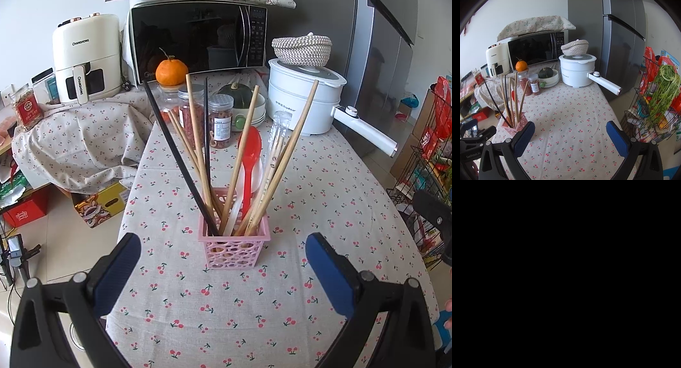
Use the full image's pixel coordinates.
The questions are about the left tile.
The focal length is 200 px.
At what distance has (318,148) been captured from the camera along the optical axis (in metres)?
0.49

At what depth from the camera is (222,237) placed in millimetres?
200

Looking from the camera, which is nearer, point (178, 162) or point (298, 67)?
point (178, 162)

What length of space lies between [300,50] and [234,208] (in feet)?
1.47

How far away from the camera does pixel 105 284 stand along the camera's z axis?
6.6cm

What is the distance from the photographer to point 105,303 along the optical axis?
0.06 meters

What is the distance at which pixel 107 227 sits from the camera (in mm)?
646

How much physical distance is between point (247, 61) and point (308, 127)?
32.6cm

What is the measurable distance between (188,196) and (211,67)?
0.45 metres

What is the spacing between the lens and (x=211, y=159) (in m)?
0.44

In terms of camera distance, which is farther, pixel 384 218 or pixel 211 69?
pixel 211 69

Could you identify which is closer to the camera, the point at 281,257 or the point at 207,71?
the point at 281,257

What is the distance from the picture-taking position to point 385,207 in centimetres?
34.2

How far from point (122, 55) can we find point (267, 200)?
0.65 m

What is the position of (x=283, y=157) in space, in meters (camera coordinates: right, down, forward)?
(0.061, -0.028, 0.203)

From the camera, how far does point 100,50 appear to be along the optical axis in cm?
38.8

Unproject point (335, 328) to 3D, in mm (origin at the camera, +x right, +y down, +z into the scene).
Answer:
(158, 208, 191)
